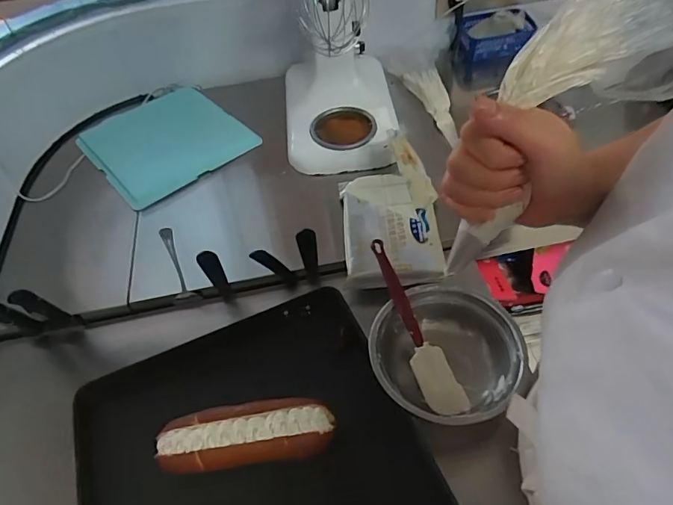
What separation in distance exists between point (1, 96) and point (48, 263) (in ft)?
1.939

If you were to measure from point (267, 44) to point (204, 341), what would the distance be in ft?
2.527

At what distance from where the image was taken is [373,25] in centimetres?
106.3

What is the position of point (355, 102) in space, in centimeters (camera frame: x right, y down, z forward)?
(4.3, -34.7, 106.4)

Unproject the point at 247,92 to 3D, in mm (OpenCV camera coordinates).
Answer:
(-221, -399, 1141)

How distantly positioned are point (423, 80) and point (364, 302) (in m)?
0.520

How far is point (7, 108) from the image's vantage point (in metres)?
1.259

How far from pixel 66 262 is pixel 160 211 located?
26.9 centimetres

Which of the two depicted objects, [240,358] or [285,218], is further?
[285,218]

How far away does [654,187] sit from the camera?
0.271 metres

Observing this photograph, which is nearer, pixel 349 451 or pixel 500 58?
pixel 349 451

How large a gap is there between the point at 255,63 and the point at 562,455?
115.8cm

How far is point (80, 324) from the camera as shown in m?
0.741

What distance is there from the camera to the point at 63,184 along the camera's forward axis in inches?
35.52

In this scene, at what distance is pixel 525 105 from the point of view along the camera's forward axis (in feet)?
0.981

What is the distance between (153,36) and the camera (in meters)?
1.075

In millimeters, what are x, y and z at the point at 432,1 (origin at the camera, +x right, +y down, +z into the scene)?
(224, -588, 1076)

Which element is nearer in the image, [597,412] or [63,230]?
[597,412]

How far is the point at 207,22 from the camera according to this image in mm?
1032

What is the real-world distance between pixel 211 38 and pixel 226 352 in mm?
778

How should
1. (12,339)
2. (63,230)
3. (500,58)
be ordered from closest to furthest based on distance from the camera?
(12,339) < (63,230) < (500,58)

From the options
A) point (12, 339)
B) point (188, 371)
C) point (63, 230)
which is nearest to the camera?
point (188, 371)

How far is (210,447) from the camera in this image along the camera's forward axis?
1.788 feet
